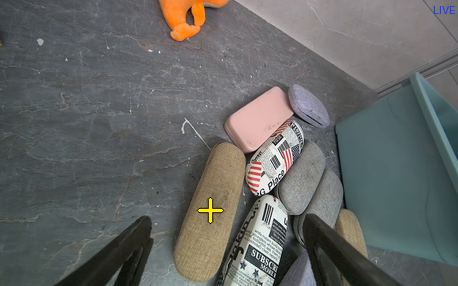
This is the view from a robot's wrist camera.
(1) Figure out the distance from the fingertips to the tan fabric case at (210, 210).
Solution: 111 mm
